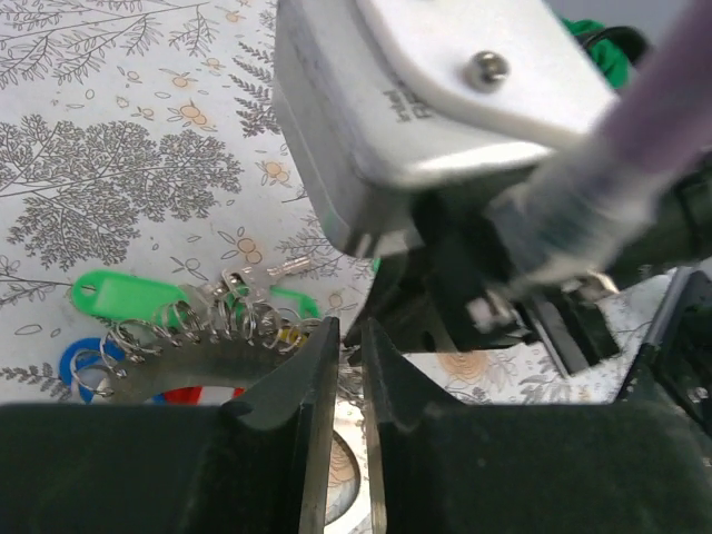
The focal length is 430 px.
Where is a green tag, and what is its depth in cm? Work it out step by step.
Location: (112, 295)
Edges: (73, 286), (162, 306)
Size in the image = sqrt((162 - 73)^2 + (306 - 286)^2) = 91 px
Physical size ≈ 3.8 cm
Distance from the camera = focal length * physical size / size in the image = 430 * 3.8 / 91 = 18.0 cm
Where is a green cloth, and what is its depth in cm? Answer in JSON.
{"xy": [606, 56], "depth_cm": 47.4}
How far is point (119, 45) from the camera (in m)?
0.260
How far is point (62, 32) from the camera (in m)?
0.246
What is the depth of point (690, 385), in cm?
35.7
